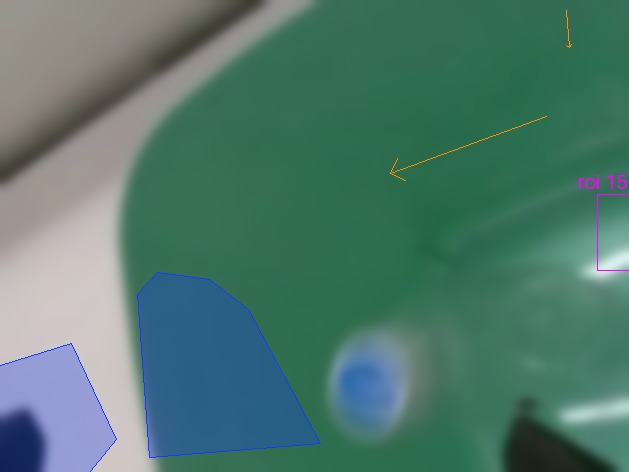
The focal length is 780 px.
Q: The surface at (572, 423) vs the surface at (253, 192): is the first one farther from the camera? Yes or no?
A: Yes.
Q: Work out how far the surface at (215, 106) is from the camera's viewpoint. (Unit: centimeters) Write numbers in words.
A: Thirty-one centimetres.
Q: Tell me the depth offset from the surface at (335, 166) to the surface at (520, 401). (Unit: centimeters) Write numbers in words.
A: Eight centimetres.
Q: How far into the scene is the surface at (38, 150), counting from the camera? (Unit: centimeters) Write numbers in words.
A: Seventy-two centimetres.
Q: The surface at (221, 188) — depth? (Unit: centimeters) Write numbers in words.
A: Thirty-two centimetres.
